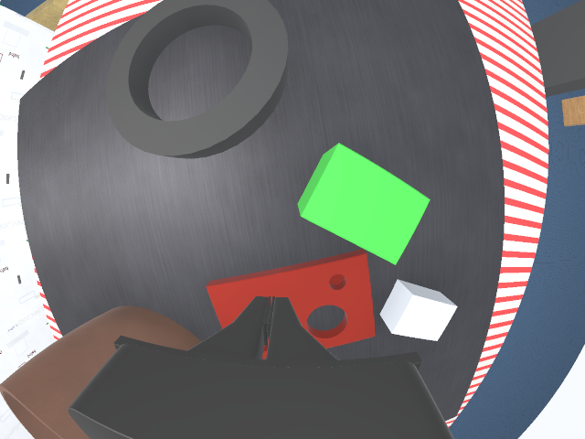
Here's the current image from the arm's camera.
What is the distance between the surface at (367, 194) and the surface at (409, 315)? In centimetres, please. About 8.7 cm.
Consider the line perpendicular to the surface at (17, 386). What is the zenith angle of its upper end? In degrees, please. About 90 degrees.
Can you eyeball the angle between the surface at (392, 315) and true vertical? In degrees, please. About 0 degrees.
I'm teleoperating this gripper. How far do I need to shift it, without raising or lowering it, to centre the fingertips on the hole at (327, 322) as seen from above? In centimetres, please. About 4.1 cm.
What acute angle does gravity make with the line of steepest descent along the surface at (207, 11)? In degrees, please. About 0 degrees.
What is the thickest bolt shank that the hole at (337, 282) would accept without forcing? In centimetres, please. About 1.0 cm.
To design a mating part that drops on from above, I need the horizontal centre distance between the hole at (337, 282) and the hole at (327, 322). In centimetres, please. About 2.9 cm.
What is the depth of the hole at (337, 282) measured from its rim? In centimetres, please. About 0.7 cm.
